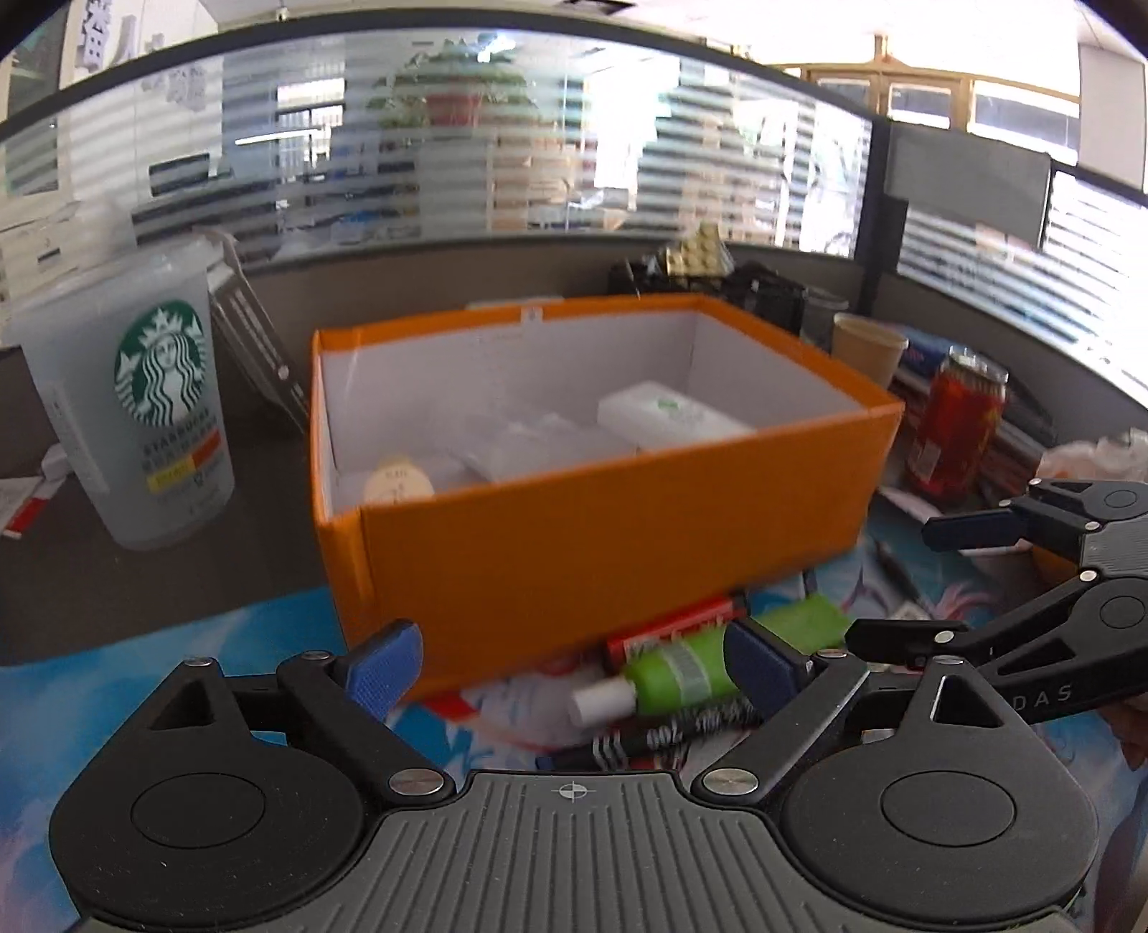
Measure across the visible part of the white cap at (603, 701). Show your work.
True size ≈ 2.8 cm
Edge pixels: (569, 712), (636, 692)
Size in pixels = √((636 - 569)² + (712 - 692)²) = 70 px
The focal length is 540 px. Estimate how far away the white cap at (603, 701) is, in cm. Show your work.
Distance from the camera = focal length × true size / size in pixels = 540 × 2.8 / 70 = 21.6 cm
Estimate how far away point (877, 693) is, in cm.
8.2
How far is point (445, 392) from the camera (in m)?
0.344
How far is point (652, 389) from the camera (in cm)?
33.8
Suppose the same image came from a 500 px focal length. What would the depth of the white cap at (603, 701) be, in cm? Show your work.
Distance from the camera = focal length × true size / size in pixels = 500 × 2.8 / 70 = 20.0 cm
